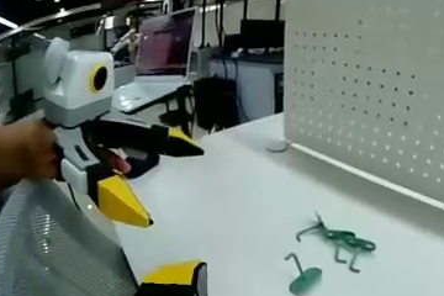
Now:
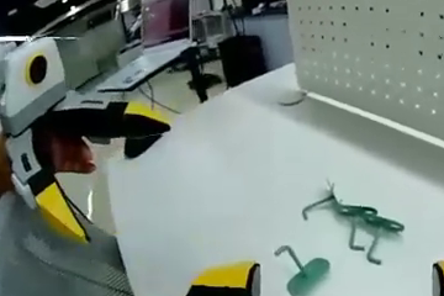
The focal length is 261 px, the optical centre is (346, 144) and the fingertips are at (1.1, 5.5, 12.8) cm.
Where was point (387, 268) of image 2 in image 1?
[365, 276]
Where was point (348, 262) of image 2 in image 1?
[334, 271]
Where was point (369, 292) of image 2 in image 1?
[352, 294]
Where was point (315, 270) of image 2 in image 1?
[311, 275]
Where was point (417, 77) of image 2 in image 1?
[387, 137]
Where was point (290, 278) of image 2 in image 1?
[293, 279]
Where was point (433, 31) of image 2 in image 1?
[403, 102]
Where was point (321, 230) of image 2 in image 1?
[311, 248]
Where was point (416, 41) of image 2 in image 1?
[388, 109]
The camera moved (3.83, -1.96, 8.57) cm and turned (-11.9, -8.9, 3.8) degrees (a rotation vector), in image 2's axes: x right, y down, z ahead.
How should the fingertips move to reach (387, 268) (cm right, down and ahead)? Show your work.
Match in image 1: (365, 276)
Lens distortion: too large to triangulate
Depth by eye ~ 21.4 cm
Right of the camera ~ 3.7 cm
Down from the camera ~ 11.1 cm
From the fingertips = (right, down, depth) - fingertips = (3.7, 11.1, 21.4) - (1.1, 5.5, 12.8) = (2.6, 5.6, 8.6) cm
Between the fingers? no
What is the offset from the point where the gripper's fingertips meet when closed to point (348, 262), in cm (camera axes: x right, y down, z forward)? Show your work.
Match in image 1: (334, 271)
Lens distortion: too large to triangulate
Depth by eye ~ 22.2 cm
Right of the camera ~ 0.2 cm
Down from the camera ~ 10.8 cm
From the fingertips = (right, down, depth) - fingertips = (0.2, 10.8, 22.2) - (1.1, 5.5, 12.8) = (-0.9, 5.3, 9.4) cm
Between the fingers? no
